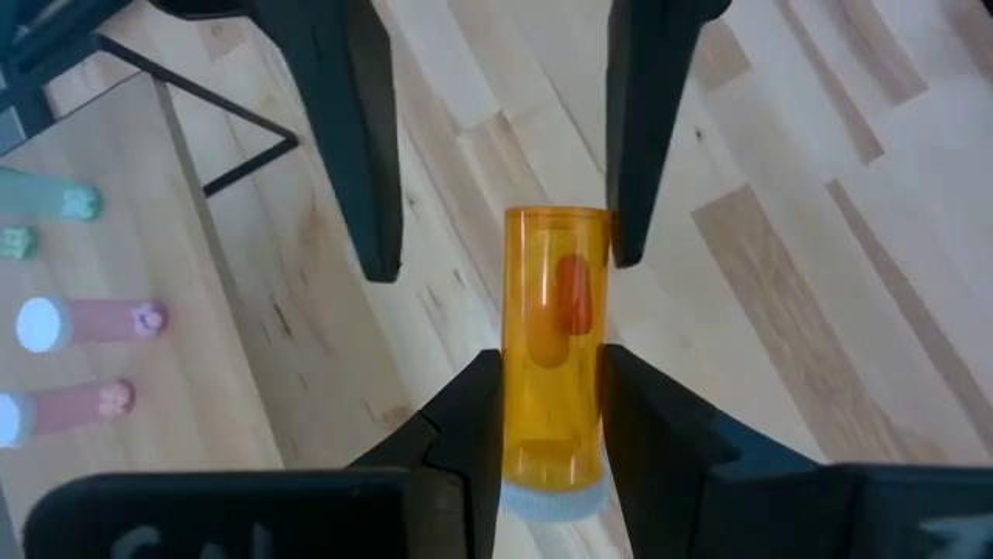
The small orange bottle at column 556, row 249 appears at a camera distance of 9.9cm.
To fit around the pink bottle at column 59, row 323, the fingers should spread 2.2cm.
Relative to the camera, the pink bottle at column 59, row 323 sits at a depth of 23.8cm.
